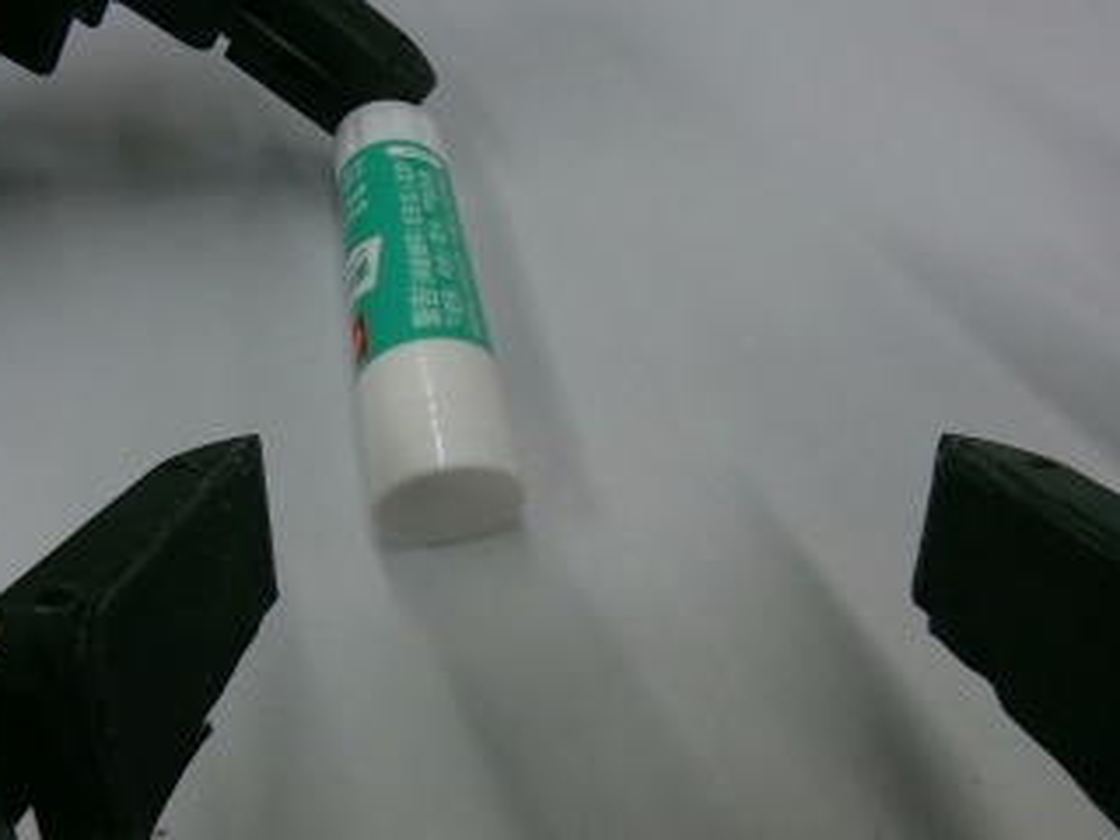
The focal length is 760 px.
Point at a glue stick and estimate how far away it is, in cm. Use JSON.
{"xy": [428, 400], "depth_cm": 12.2}
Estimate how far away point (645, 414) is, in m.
0.146
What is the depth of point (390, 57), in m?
0.169
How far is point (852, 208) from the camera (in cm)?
17.1
